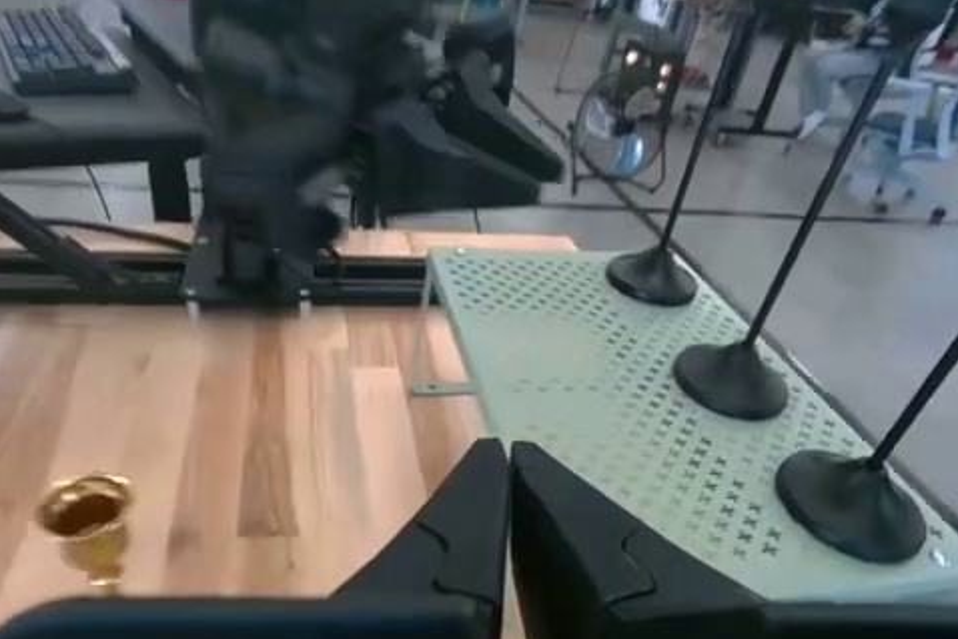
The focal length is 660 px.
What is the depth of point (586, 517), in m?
0.08
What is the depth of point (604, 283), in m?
0.49
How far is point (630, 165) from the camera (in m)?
3.36
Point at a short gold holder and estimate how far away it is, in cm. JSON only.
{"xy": [81, 511], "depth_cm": 25.0}
